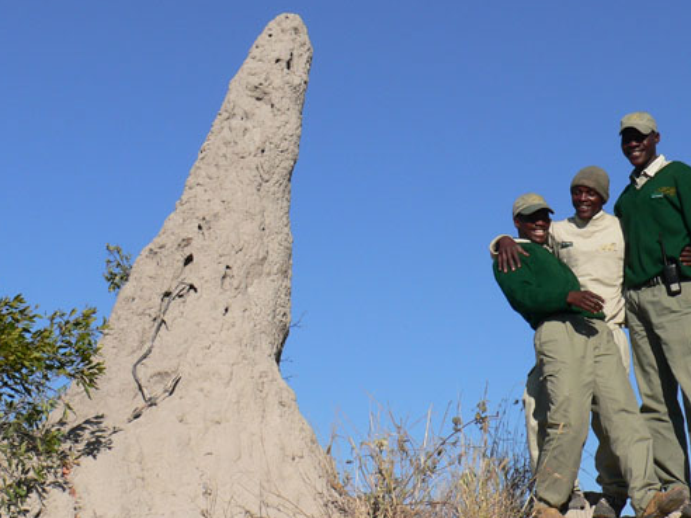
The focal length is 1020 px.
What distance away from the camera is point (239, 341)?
745cm

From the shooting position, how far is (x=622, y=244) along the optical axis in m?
6.48

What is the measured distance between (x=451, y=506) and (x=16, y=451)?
2.83 meters

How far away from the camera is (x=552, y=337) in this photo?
20.3ft

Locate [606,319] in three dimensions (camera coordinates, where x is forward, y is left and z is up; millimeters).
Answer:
(6441, -1656, -385)

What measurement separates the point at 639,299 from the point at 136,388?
11.5 ft

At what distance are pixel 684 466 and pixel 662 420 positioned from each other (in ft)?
1.05

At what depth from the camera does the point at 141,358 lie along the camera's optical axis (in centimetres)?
740

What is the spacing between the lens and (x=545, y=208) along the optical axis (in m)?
6.52

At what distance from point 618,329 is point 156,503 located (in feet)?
10.5

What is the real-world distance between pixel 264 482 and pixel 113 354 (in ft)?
4.91

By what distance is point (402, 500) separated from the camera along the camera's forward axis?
6445mm

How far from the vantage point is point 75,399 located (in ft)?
24.6

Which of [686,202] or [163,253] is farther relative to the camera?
[163,253]

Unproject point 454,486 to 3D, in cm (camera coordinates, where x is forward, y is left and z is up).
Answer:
(632, -67, -139)

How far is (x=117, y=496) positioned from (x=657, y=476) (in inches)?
136

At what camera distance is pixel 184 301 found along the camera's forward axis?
7.57m

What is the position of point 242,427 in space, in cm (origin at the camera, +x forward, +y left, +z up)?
(718, 71, -116)

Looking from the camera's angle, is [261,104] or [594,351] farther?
[261,104]

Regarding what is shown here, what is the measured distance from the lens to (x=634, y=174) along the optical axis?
657 centimetres
